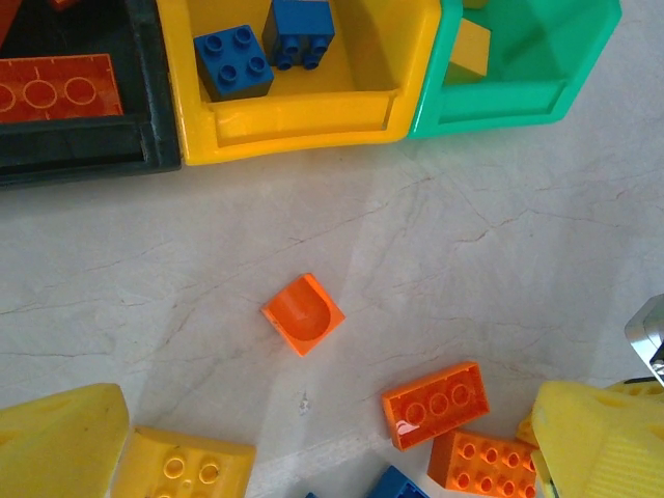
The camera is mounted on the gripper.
left or right: which way does the green container located at <547, 42> go to reach the orange brick located at <437, 404>?
left

i want the small orange lego located at <301, 311> where the blue lego located at <298, 33> is. how far left/right, up/down and forward/back in camera terms?
0.0 inches left, then 5.7 inches up, then 0.3 inches back

In image coordinates, is the green container located at <547, 42> located right or left of the yellow container located at <360, 95>?
right

Which way, up or down in the image, would the small orange lego located at <301, 311> have to slide to end up at the orange brick located at <437, 404>?
down

With the green container located at <547, 42> as the reference, is the orange brick located at <437, 404> down or up on screen?
down

Which direction in the image, down or up, should the yellow container located at <360, 95> be moved toward the orange brick located at <437, 404>?
down

